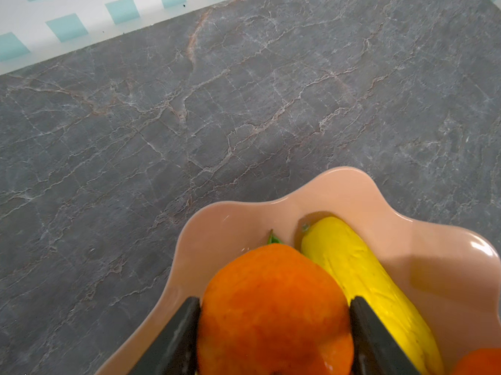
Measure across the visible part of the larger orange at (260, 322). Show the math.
Actual span ≈ 4.9 cm
Edges: (199, 322), (349, 322)
Span in the image = 349 − 199 = 150 px
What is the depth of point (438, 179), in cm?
24.8
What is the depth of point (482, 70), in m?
0.305
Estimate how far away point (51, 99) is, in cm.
23.1
